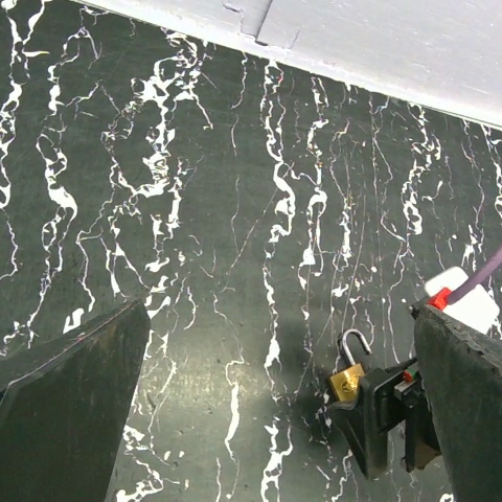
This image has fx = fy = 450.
How far does the hand have to reach forward to get level with the brass padlock at column 343, row 381?
[A] 6.8 cm
[B] 4.4 cm
[C] 10.4 cm
[D] 15.9 cm
[C] 10.4 cm
Find the left/right offset of the brass padlock at column 343, row 381 relative to the tips of the gripper.
[A] left by 5.9 cm
[B] right by 5.9 cm
[B] right by 5.9 cm
